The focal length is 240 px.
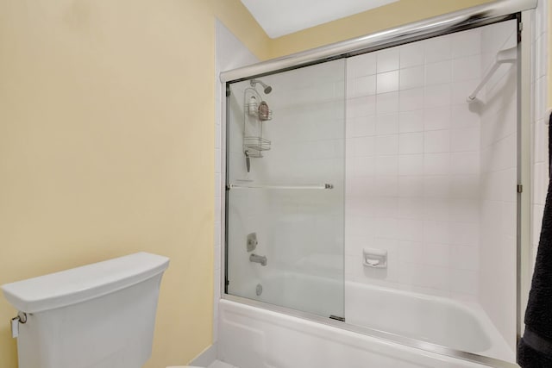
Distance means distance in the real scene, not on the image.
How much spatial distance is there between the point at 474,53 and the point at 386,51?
547 millimetres

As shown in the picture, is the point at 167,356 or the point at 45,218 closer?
the point at 45,218

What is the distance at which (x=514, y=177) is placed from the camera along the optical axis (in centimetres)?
108

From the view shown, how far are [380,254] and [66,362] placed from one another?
5.87 feet

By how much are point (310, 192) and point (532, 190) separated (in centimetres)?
92

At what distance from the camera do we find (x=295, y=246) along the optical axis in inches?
59.0

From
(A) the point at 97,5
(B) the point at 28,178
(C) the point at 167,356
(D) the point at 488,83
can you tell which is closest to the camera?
(B) the point at 28,178

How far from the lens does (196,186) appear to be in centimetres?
136

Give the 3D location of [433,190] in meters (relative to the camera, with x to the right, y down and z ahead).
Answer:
(1.11, 0.04, 1.72)

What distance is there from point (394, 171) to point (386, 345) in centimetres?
116

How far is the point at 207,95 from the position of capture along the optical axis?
1.44m

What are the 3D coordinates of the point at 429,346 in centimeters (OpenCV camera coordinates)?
(67, 71, 107)

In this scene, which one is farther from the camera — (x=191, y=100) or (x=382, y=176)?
(x=382, y=176)

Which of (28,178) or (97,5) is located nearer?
(28,178)

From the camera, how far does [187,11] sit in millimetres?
1295

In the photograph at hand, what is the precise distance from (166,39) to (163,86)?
0.77ft

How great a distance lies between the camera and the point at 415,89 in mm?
1766

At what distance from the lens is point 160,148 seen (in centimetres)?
115

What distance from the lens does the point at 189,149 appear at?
1.31 m

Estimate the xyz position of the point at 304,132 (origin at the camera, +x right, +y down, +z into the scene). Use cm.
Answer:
(17, -31, 145)

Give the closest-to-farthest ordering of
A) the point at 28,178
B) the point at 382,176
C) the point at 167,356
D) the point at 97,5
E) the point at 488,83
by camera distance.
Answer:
the point at 28,178
the point at 97,5
the point at 167,356
the point at 488,83
the point at 382,176

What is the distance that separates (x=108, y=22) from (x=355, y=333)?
173cm

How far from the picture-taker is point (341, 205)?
4.49 feet
